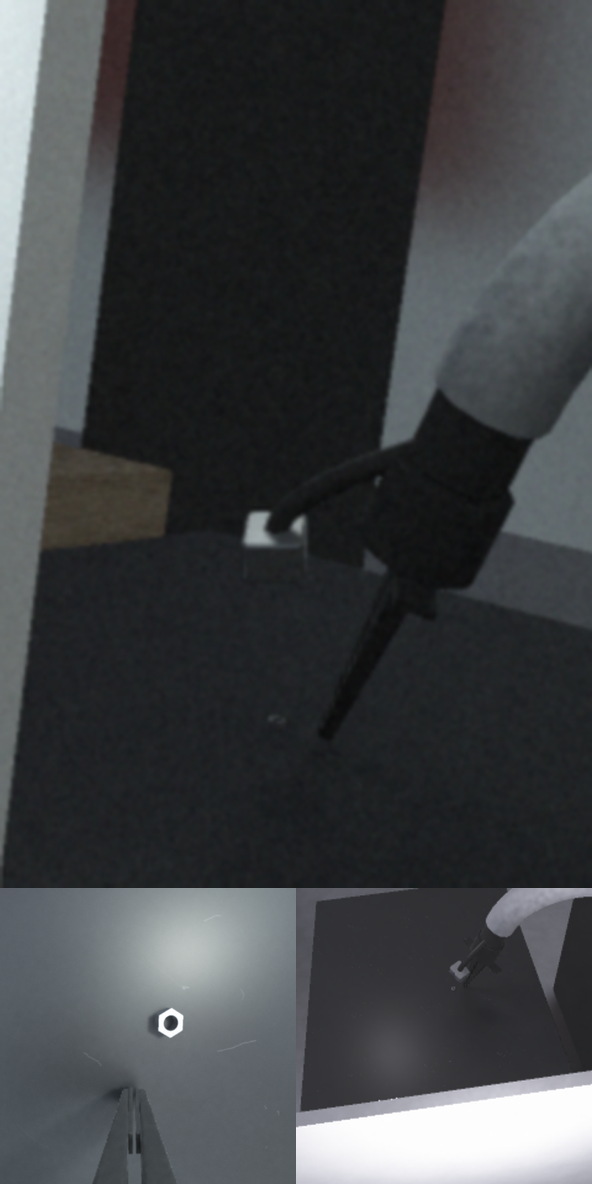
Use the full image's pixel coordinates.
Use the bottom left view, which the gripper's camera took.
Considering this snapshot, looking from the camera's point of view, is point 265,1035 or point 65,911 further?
point 265,1035

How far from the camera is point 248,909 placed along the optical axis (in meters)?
0.113

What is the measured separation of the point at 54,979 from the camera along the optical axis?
0.306 feet

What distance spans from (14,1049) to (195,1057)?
0.070m

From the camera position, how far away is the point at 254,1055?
12.5 centimetres

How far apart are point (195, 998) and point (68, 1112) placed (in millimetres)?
66

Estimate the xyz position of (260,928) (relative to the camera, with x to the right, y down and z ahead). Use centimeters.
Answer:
(4.7, -4.5, 11.6)

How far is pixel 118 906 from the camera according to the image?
9.6 cm

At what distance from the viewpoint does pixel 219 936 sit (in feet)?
0.363

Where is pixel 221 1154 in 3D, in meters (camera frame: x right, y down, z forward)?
(0.034, 0.055, 0.128)

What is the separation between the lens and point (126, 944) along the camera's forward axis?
0.325ft

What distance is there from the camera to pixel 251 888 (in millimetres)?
112

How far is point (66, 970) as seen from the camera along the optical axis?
94mm

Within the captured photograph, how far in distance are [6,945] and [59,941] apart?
0.017 metres

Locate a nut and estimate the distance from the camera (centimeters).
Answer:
(175, 1024), 10.7 centimeters
